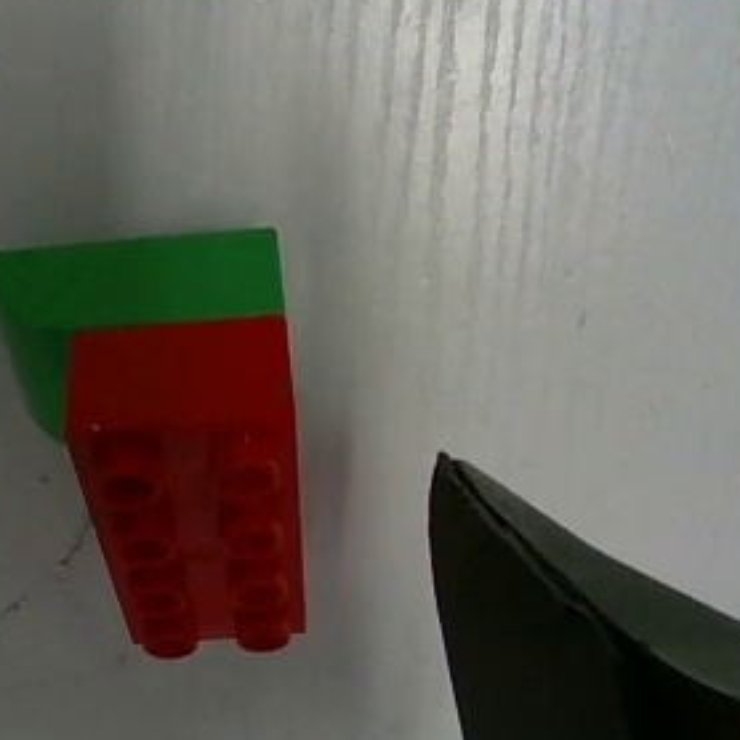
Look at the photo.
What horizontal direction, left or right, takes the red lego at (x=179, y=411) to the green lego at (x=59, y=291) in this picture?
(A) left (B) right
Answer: A
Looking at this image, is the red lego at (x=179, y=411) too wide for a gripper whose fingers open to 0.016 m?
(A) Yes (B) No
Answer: A
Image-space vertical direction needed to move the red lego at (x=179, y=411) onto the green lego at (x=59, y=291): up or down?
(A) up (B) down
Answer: A
